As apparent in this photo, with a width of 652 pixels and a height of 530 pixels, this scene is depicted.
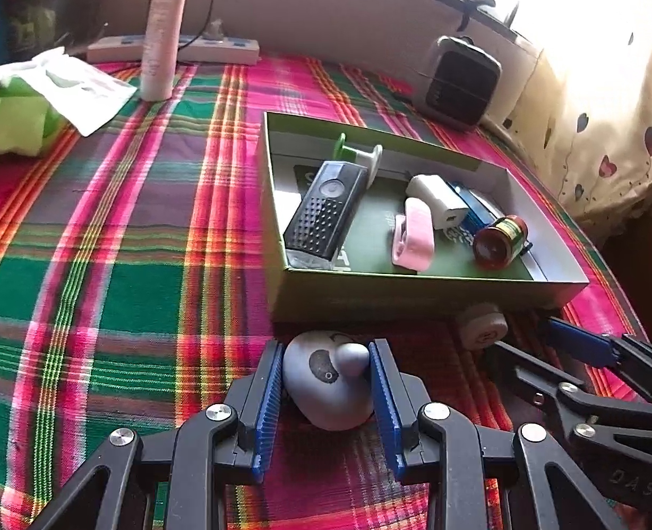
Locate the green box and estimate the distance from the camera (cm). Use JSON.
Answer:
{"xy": [410, 292], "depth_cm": 14.1}

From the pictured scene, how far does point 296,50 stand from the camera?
503mm

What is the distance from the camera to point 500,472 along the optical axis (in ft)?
0.201

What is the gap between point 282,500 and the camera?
0.311 ft

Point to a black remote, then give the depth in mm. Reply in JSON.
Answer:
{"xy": [325, 218], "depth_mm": 154}

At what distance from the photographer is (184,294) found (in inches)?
5.48

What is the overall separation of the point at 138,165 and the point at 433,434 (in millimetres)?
221

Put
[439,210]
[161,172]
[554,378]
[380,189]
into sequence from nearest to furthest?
[554,378]
[161,172]
[439,210]
[380,189]

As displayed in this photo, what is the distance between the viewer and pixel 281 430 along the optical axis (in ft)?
0.372

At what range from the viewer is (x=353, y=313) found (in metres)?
0.147

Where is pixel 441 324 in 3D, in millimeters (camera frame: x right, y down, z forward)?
(64, 33, 172)

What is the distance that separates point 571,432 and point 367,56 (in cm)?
63.2

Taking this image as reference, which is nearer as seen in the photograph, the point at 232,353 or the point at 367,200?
the point at 232,353

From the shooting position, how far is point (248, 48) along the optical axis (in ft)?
1.217

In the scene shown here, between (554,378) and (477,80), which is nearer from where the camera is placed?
(554,378)

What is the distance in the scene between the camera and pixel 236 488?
0.093 metres

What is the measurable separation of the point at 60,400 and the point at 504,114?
79.7 centimetres

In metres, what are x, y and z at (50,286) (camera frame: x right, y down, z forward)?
(-0.132, 0.010, 0.116)

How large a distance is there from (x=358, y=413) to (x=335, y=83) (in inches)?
17.47
